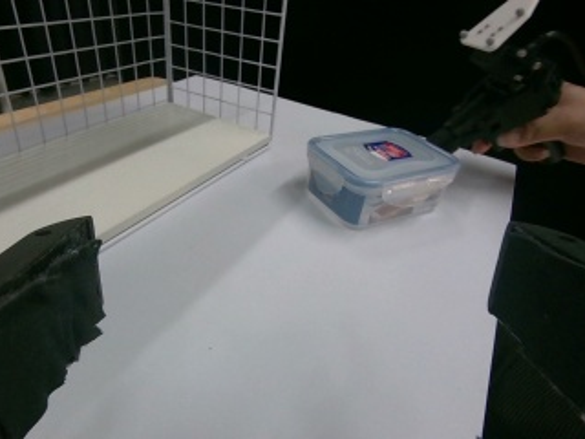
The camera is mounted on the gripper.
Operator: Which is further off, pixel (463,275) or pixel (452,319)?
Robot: Pixel (463,275)
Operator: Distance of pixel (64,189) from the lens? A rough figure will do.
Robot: Around 31cm
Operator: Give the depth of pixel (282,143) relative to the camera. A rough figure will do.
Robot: Around 48cm
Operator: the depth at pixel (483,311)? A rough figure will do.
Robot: Around 29cm
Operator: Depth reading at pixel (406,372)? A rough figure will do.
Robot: Around 23cm
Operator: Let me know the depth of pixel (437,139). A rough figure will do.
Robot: Around 42cm
